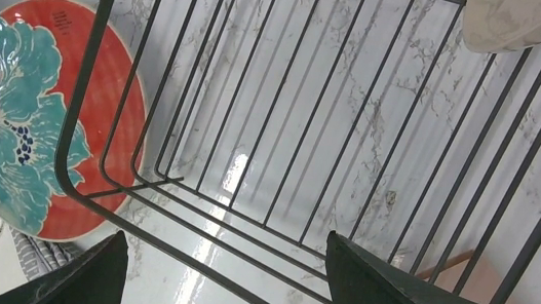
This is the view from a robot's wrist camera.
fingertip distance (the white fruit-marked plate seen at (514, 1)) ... 7.4 inches
